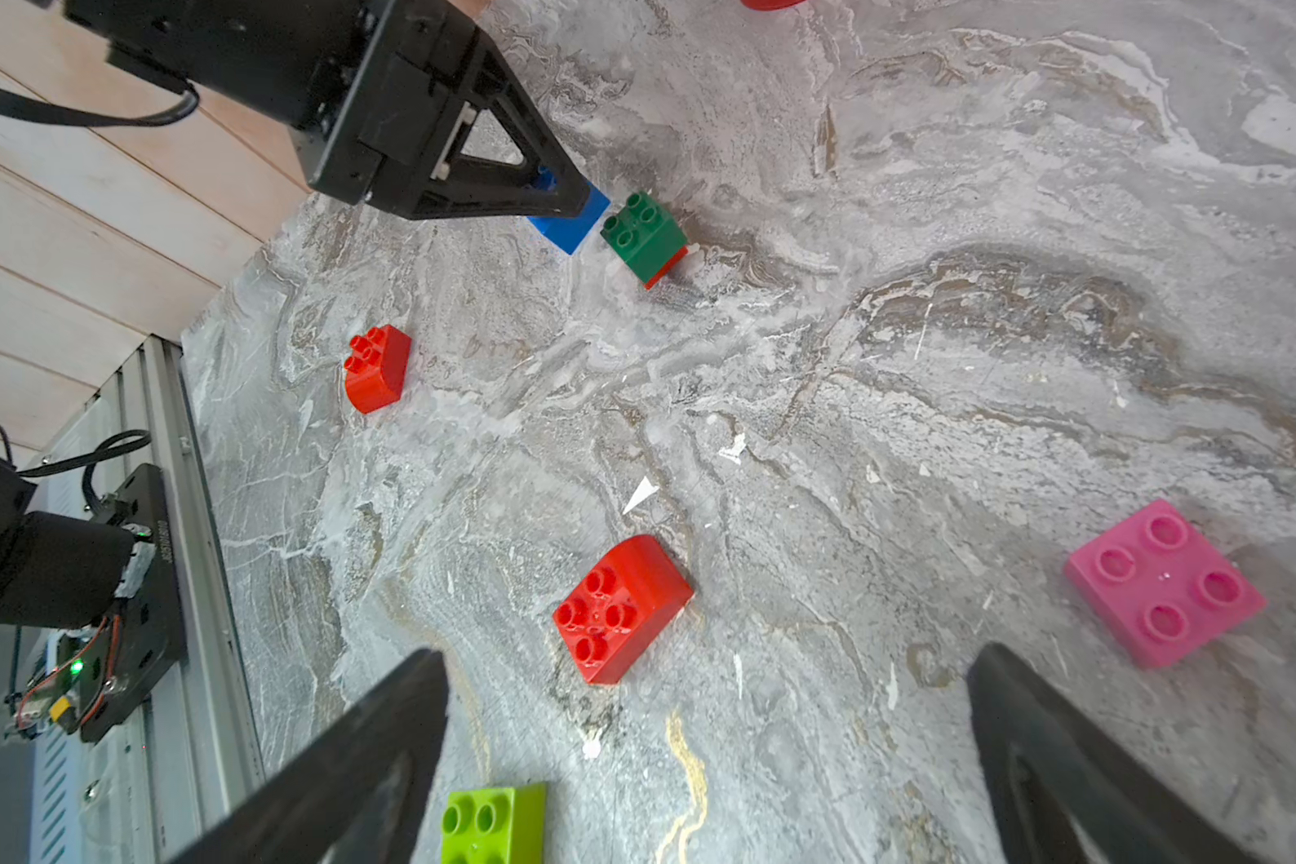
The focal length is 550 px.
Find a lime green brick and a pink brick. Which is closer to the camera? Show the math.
Lime green brick: at (494, 821), depth ≈ 19.7 cm
Pink brick: at (1164, 581), depth ≈ 15.4 cm
Depths: 15.4 < 19.7
Closer to the camera: pink brick
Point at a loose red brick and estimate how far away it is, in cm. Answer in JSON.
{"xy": [622, 611], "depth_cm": 21.2}
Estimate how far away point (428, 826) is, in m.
0.23
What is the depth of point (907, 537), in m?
0.21
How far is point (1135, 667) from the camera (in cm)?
16.4
